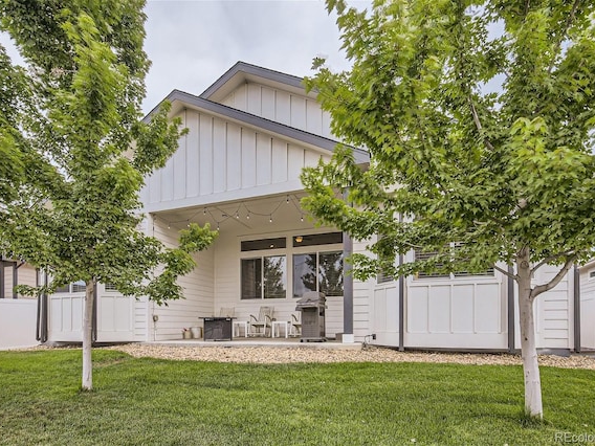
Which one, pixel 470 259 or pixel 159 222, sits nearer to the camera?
pixel 470 259

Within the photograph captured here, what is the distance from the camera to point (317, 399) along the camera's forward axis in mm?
4328

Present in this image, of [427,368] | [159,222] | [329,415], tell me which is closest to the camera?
[329,415]

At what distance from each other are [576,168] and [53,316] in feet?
38.8

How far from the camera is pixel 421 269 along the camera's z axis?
3.64 metres

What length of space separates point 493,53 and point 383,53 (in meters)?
1.39

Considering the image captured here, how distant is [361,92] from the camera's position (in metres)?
2.94

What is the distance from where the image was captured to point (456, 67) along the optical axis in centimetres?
334

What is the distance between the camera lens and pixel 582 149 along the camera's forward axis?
10.0 ft

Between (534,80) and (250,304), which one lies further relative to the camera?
(250,304)

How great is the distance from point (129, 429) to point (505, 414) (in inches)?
131

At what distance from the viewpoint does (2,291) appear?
12.3 meters

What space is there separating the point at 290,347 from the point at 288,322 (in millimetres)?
2267

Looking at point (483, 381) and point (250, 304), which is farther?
point (250, 304)

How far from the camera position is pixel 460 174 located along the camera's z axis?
3.25 m

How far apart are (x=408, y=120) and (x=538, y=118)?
838mm

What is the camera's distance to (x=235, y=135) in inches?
363

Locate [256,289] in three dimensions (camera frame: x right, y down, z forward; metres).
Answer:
(-1.26, 2.01, 12.02)

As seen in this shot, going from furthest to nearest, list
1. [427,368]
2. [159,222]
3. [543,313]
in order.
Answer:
1. [159,222]
2. [543,313]
3. [427,368]

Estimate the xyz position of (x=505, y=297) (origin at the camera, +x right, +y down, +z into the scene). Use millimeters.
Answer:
(3615, 1302, 7029)

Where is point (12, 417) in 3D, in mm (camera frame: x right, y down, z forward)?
(-2848, 1938, 3898)

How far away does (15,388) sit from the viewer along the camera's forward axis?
5091 millimetres

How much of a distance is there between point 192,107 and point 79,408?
7.30 metres
